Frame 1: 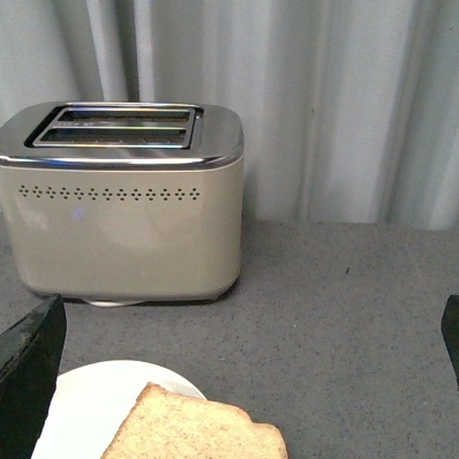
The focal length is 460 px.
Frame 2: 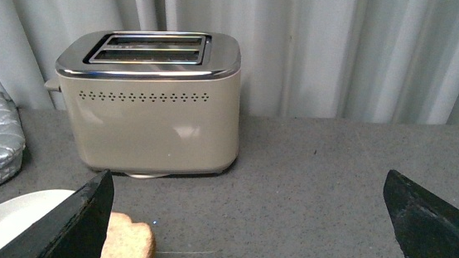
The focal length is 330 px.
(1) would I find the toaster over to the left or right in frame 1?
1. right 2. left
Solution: 2
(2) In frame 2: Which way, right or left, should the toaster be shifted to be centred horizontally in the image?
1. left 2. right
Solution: 2
